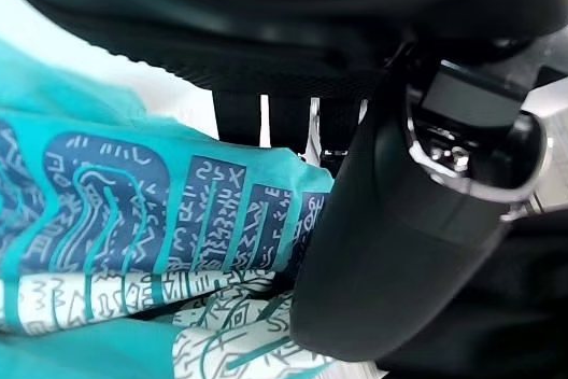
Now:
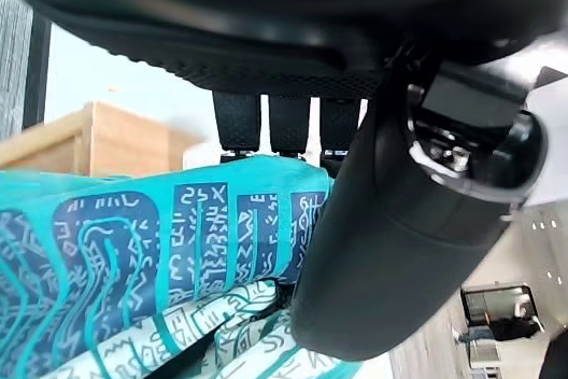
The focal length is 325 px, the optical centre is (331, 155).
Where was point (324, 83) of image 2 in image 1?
on the gripper
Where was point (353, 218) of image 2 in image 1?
on the gripper
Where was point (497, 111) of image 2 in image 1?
on the gripper
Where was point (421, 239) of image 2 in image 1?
on the gripper
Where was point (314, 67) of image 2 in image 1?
on the gripper
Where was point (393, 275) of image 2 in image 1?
on the gripper
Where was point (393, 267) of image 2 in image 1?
on the gripper
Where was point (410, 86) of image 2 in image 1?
on the gripper
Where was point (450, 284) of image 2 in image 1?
on the gripper
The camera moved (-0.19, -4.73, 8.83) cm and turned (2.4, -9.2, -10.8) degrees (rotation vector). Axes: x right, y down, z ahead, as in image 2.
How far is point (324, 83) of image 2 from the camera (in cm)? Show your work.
Match in image 1: it moves with the camera, so can't triangulate
Depth by eye ≈ 8.9 cm
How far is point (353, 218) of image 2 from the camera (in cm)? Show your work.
Match in image 1: it moves with the camera, so can't triangulate
Depth by eye ≈ 6.8 cm
